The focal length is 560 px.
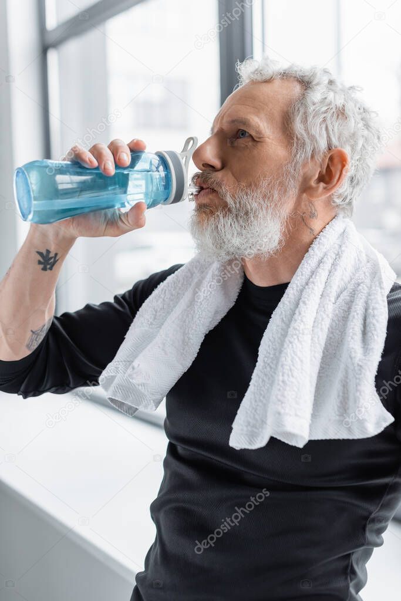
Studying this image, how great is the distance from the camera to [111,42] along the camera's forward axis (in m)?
1.96

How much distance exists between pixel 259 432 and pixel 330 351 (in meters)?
0.15

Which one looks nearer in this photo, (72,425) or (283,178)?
(283,178)

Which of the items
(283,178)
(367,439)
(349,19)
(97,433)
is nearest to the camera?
(367,439)

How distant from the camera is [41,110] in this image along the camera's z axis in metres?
2.21

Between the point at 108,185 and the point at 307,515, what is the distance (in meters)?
0.56

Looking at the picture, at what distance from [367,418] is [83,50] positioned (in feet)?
6.18

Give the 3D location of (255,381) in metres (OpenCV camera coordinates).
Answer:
(0.08, 0.12, 0.80)

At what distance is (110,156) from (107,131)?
1320mm

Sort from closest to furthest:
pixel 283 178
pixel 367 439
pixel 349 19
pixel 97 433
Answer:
pixel 367 439 → pixel 283 178 → pixel 349 19 → pixel 97 433

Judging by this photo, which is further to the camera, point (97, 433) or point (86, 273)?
point (86, 273)

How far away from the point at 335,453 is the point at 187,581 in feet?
0.98

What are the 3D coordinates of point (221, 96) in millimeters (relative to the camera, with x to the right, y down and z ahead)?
(55, -529, 1443)

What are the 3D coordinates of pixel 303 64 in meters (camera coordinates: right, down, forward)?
(0.19, -0.43, 1.02)

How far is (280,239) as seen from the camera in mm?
926

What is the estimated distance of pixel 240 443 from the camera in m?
0.75

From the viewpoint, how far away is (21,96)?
7.03 feet

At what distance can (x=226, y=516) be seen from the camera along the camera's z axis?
2.66ft

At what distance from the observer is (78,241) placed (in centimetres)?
220

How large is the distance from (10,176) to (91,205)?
1470 mm

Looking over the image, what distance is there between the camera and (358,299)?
79 cm

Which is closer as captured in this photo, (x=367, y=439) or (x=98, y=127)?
(x=367, y=439)

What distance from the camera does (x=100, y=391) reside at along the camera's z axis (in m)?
2.09
